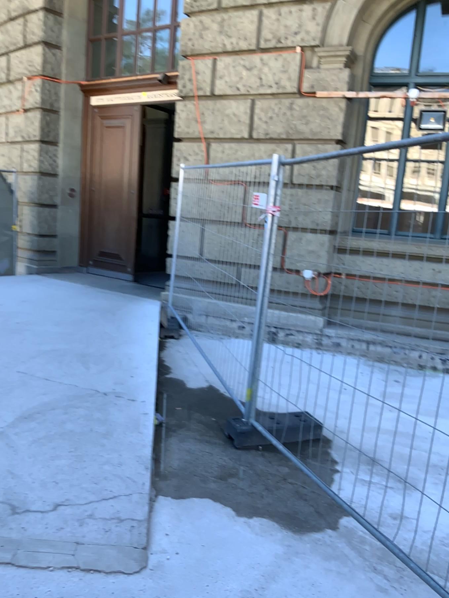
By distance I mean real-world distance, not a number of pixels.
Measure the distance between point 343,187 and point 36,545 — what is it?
2.27 meters

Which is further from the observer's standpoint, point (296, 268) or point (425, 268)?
point (296, 268)

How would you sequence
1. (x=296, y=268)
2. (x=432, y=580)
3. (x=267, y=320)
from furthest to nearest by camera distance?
(x=267, y=320) > (x=296, y=268) > (x=432, y=580)

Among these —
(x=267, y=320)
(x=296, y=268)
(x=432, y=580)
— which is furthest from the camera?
(x=267, y=320)

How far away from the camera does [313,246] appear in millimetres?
3022

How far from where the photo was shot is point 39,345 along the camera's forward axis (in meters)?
4.93

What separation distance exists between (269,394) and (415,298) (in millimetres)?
2475

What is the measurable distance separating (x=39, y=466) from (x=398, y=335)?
6.81 feet

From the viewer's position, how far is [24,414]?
11.8ft

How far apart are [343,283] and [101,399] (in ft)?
6.97

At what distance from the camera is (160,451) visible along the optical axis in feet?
11.3

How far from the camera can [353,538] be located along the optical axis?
268 centimetres

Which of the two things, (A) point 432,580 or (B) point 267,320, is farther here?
(B) point 267,320

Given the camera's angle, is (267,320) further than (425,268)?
Yes

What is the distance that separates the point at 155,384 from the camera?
4537 mm

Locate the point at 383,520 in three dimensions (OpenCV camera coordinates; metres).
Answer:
(0.86, 1.21, 2.86)

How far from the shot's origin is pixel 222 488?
10.0 ft

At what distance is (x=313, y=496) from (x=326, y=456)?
52cm

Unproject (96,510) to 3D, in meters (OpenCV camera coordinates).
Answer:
(-0.64, 1.05, 2.63)

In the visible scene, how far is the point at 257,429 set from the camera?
3.83 metres

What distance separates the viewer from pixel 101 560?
228cm

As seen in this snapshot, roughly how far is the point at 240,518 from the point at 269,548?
28cm

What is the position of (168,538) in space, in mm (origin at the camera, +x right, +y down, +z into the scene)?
(-270, 1148, 2533)
